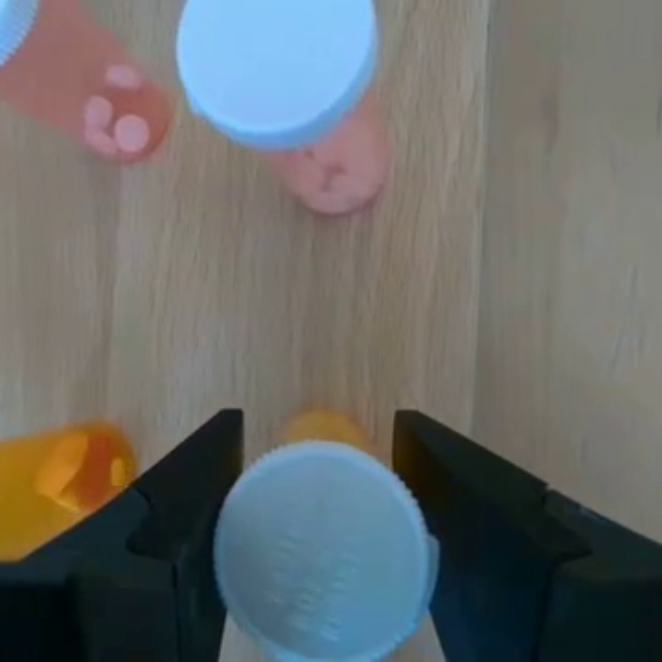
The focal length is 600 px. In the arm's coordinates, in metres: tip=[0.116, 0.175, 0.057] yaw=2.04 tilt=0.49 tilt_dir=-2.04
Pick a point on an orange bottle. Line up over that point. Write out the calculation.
Orange bottle: pixel (322, 534)
Going straight down, the gripper lands at: (328, 425)
Offset right in the picture ≈ 0.008 m
Offset up in the picture ≈ -0.007 m
Picture right, in the arm's axes = (cos(yaw), sin(yaw)) = (cos(2.04), sin(2.04)) = (-0.452, 0.892)
Picture up, in the arm's axes = (-sin(yaw), cos(yaw)) = (-0.892, -0.452)
Move = offset right * picture right + offset up * picture up = 0.008 * (-0.452, 0.892) + (-0.007) * (-0.892, -0.452) = (0.003, 0.010) m
Target = tip + move = (0.116, 0.175) + (0.003, 0.010) = (0.119, 0.185) m
Distance to move = sqrt(0.003^2 + 0.010^2) = 0.010 m
Lined up already (within 0.02 m)? 0.010 < 0.02, so yes
